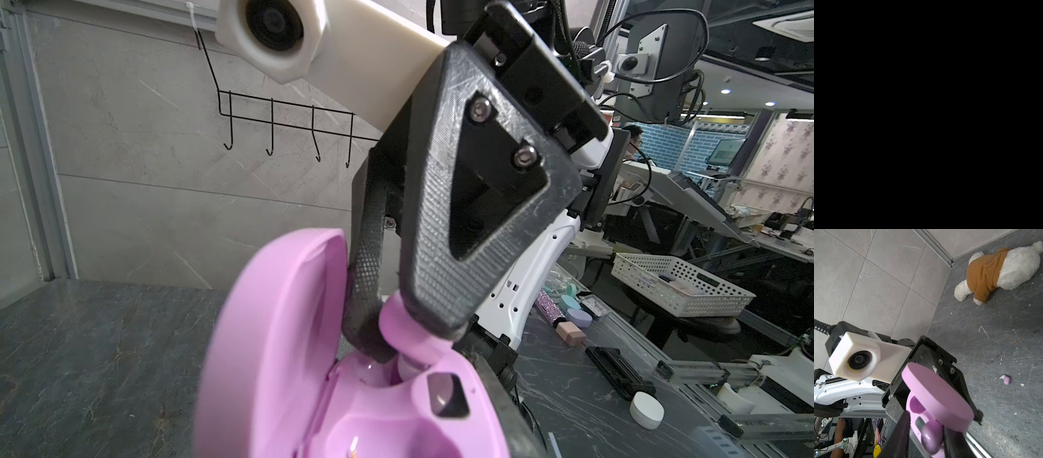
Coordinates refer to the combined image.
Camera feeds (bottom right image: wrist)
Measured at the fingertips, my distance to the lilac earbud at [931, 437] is 0.019 m.
